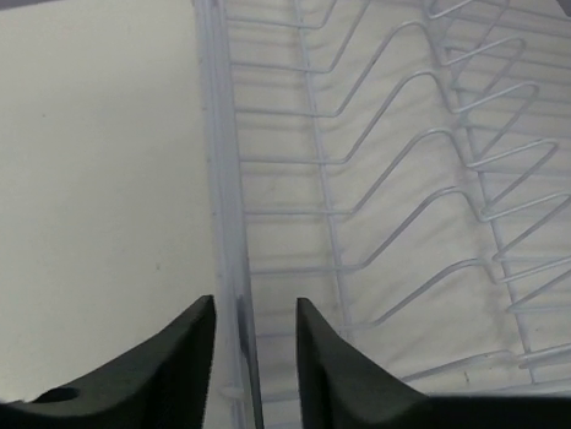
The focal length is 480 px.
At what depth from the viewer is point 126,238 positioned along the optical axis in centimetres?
23.0

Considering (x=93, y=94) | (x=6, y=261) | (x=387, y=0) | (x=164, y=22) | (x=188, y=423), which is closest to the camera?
(x=188, y=423)

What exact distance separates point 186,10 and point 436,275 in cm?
21.3

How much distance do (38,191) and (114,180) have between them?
0.116 ft

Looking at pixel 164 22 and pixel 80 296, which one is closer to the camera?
pixel 80 296

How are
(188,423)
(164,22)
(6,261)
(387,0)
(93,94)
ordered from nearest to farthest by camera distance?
(188,423), (6,261), (93,94), (164,22), (387,0)

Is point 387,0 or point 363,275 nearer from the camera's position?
point 363,275

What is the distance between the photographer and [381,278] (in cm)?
26.6

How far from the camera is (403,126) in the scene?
12.11 inches

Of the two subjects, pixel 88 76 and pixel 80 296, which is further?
pixel 88 76

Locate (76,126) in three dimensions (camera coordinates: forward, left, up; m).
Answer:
(0.242, 0.106, 0.044)

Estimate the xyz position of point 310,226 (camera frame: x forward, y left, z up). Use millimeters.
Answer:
(263, -14, -7)

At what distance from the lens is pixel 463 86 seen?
0.338 meters

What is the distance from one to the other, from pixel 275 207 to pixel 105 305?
0.100 meters

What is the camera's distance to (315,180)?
27.3 cm

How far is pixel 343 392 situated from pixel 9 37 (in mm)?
261

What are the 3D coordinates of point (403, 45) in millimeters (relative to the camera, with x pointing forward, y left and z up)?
(333, -79, 113)

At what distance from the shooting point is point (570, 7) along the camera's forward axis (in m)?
0.419

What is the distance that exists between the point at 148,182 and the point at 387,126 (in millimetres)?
150

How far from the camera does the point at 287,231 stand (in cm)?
25.8

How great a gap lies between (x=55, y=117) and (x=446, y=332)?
23.9 cm

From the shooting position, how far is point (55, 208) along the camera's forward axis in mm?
225

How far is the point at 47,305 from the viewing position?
0.208m
